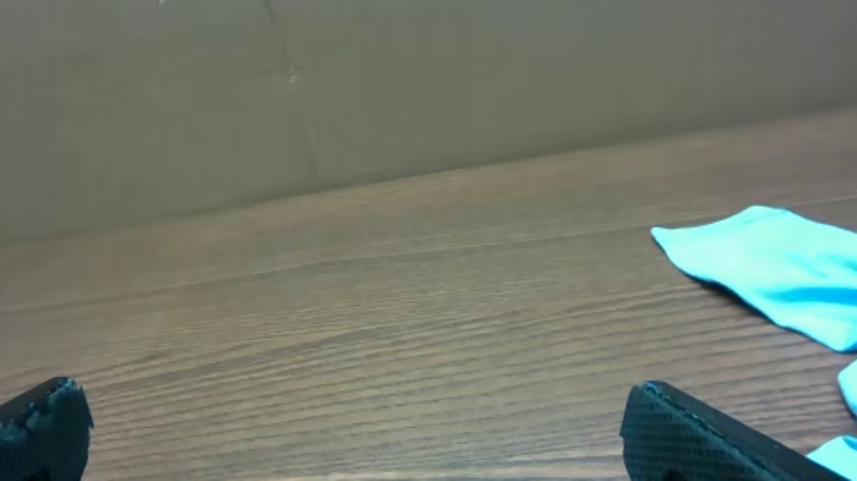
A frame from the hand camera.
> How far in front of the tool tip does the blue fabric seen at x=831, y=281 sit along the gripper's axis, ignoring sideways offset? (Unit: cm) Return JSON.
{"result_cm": 21.5}
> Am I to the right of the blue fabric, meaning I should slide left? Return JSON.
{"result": false}
